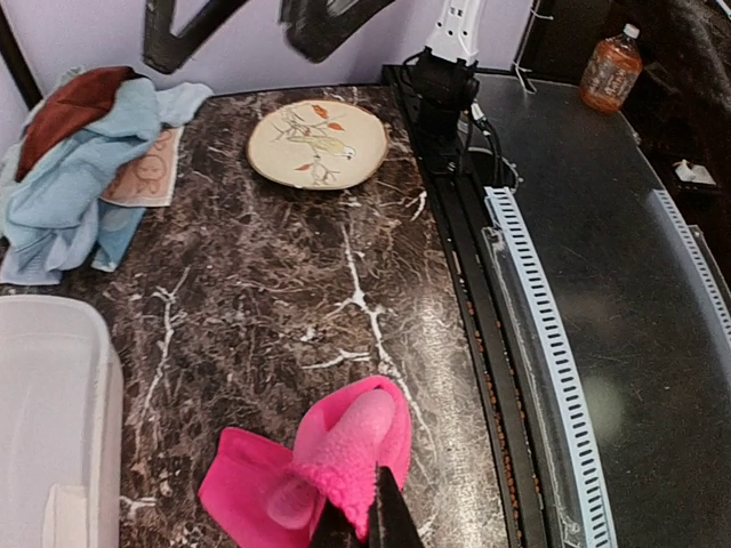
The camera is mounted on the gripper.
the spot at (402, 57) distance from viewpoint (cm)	68.2
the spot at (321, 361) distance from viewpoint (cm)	39.5
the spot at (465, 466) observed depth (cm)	34.5
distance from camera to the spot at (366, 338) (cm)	41.0
